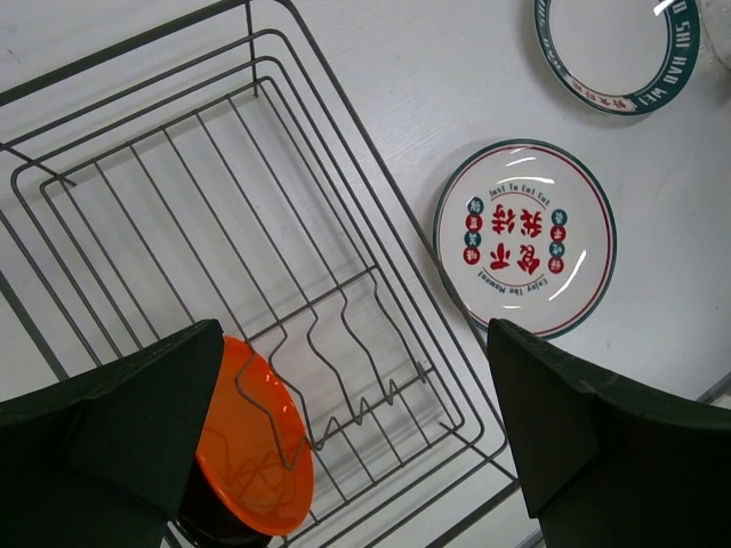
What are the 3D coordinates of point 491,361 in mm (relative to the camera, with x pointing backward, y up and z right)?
(-148, -27, 41)

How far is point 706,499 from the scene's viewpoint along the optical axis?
2.38 inches

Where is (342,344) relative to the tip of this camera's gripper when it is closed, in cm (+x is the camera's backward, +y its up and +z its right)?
(-26.7, -4.3, -1.9)

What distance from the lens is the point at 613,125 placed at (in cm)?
48.0

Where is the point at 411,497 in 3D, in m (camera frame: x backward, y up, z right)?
(-0.427, -0.208, 0.041)

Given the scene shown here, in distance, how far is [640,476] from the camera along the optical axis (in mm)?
71

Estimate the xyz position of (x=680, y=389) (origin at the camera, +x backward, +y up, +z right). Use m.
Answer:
(-0.491, -0.122, 0.346)

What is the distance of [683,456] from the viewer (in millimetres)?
62

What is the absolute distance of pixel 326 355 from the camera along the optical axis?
0.413m

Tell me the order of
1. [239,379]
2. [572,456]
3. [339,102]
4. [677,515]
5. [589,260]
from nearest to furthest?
[677,515] < [572,456] < [239,379] < [339,102] < [589,260]

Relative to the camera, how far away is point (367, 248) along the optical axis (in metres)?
0.422

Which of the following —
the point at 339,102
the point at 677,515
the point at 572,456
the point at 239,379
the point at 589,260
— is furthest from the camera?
the point at 589,260

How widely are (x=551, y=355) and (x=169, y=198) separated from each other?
0.366 metres

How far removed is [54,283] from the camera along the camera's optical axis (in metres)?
0.368

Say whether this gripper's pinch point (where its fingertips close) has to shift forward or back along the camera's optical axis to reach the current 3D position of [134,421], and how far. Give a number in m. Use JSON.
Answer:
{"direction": "back", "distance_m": 0.058}

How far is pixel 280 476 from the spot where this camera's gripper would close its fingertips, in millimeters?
235

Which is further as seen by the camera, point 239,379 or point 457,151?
point 457,151

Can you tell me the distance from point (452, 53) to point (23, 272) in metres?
0.437

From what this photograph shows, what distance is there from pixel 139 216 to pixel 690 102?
0.592 metres

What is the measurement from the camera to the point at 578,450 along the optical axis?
3.58 inches

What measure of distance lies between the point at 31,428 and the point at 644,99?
1.889ft

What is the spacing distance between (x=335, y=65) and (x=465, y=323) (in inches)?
10.91

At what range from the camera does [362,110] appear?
425 mm

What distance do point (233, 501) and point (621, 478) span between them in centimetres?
24.6

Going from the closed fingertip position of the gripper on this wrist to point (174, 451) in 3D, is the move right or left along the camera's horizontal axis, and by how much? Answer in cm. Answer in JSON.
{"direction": "left", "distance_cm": 4.3}

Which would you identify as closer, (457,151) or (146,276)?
(146,276)
